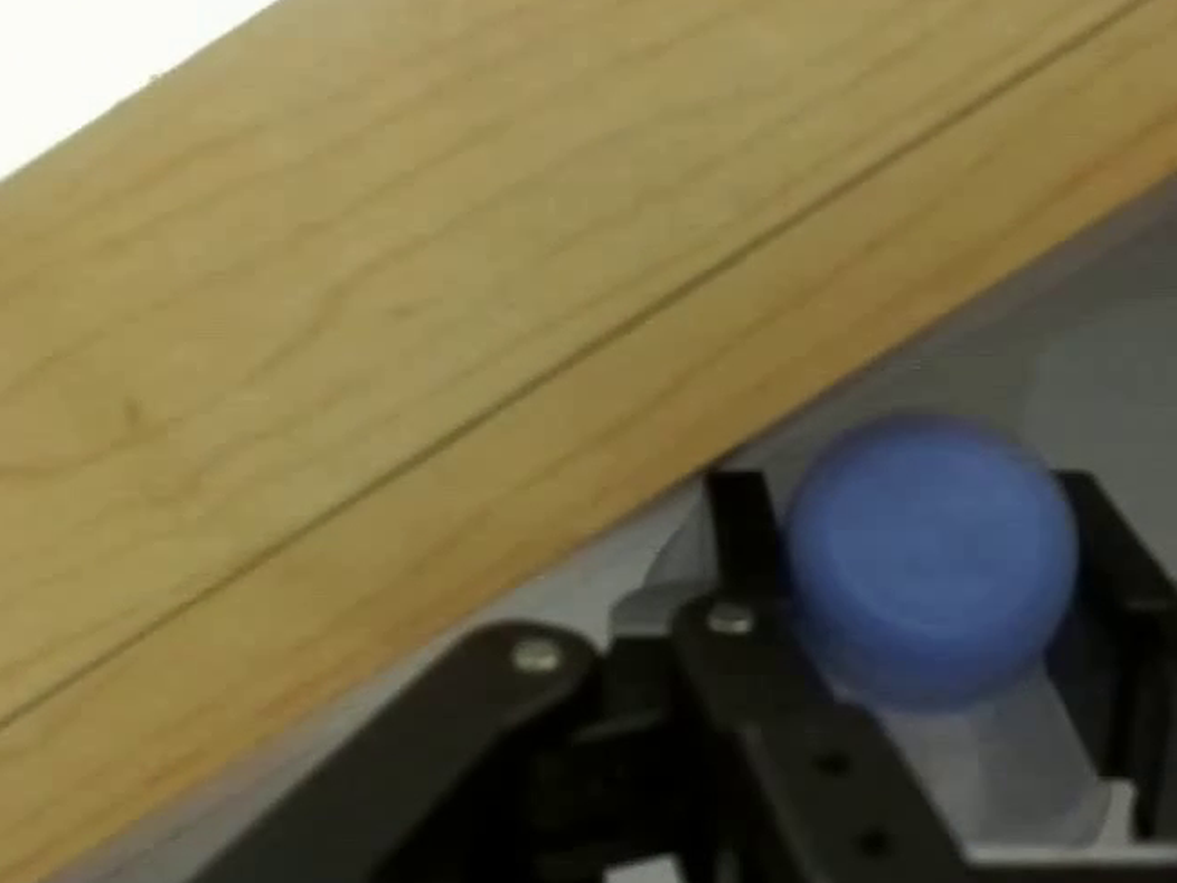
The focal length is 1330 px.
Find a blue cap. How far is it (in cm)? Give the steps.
Location: (928, 512)
Edges: (932, 415), (932, 708)
Span in pixels = 708 - 415 = 293 px
Real span ~ 3.3 cm
Distance = focal length * real span / span in pixels = 1330 * 3.3 / 293 = 15.0 cm
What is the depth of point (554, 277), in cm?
13.5
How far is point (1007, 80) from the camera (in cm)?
13.2
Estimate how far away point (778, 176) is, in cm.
13.4
